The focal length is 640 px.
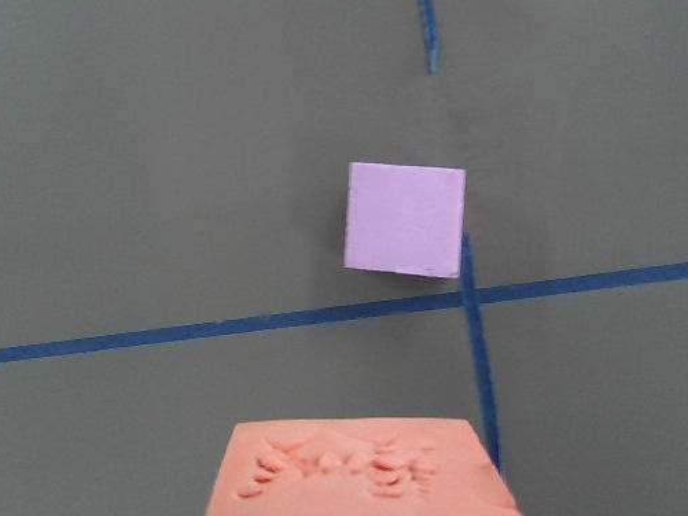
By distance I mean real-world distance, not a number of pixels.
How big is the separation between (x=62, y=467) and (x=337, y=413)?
0.635ft

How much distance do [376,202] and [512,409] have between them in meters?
0.159

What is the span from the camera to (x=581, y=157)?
0.396 metres

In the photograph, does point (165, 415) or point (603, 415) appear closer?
point (603, 415)

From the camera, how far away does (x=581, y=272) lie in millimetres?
396

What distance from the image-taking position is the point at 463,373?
403 millimetres

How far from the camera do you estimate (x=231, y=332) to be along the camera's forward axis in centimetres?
41.7

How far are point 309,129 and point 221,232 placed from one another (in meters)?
0.088

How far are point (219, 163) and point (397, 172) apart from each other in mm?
132

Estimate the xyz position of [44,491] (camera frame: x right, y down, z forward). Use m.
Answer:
(-0.206, 0.161, 0.430)

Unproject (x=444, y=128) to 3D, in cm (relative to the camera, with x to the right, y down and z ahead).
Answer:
(6.3, -8.1, 40.3)

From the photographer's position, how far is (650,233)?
1.286 feet

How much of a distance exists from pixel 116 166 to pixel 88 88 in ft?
0.186

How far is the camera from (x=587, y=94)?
395 millimetres

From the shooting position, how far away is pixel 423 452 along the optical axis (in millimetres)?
138

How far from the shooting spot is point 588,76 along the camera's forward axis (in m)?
0.395

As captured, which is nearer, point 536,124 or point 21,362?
point 536,124

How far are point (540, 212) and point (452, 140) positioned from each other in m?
0.070

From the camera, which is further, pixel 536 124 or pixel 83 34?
pixel 83 34

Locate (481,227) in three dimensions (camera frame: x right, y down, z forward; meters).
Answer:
(0.085, -0.019, 0.401)

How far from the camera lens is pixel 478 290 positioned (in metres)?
0.402
